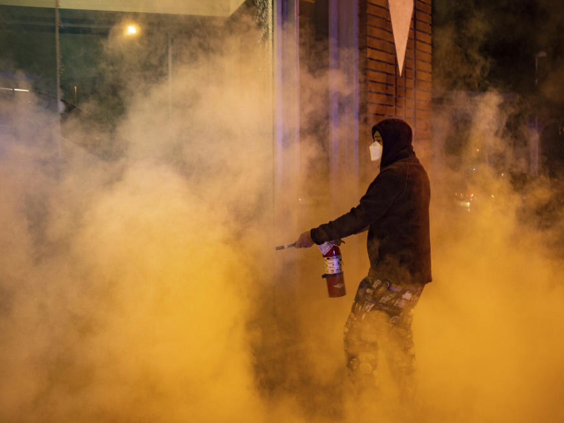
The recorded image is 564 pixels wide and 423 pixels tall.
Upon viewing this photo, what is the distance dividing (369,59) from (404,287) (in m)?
1.93

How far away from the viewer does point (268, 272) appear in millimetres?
3533

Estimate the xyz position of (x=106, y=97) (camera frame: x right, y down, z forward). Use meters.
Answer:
(-1.27, -0.82, 3.32)

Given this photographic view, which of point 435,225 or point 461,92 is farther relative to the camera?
point 461,92

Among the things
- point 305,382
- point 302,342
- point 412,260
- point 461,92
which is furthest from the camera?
point 461,92

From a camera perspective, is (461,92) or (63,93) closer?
(63,93)

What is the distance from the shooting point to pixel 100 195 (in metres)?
3.22

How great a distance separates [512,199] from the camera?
7883 millimetres

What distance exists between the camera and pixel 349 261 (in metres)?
3.66

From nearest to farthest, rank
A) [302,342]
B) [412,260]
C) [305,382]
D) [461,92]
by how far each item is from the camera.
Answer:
[412,260] < [305,382] < [302,342] < [461,92]

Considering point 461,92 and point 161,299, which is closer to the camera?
point 161,299

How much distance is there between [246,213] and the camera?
3.53 m

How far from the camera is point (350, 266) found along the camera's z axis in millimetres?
3668

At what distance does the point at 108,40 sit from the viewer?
3440 millimetres

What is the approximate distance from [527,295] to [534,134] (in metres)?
18.2

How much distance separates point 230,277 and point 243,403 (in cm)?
108

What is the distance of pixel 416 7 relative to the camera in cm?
383

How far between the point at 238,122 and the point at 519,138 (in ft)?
69.4

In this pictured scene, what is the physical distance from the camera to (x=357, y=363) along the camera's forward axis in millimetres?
2359

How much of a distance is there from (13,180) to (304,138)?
203 cm

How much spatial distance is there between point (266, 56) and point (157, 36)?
0.90 meters

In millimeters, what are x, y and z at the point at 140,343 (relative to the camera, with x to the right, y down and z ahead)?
(-976, 913, 3169)

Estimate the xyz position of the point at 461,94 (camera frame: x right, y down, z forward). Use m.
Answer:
(7.04, -4.58, 17.80)
